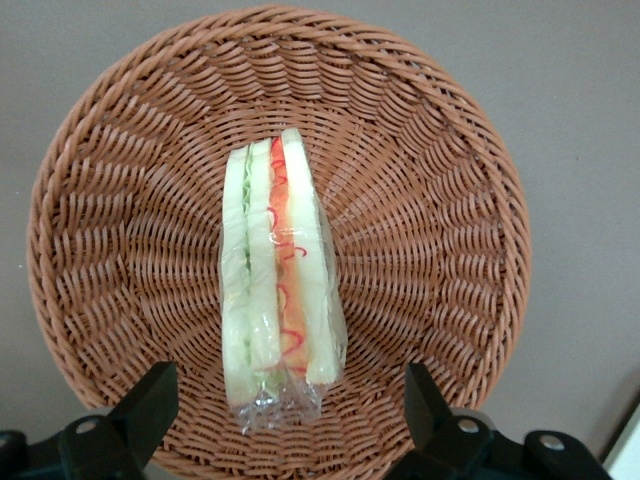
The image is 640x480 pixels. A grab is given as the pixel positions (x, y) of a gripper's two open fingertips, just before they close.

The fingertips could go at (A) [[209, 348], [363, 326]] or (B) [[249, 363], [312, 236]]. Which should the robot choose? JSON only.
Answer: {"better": "A", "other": "too_narrow"}

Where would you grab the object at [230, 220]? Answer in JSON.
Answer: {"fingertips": [[201, 274], [348, 253]]}

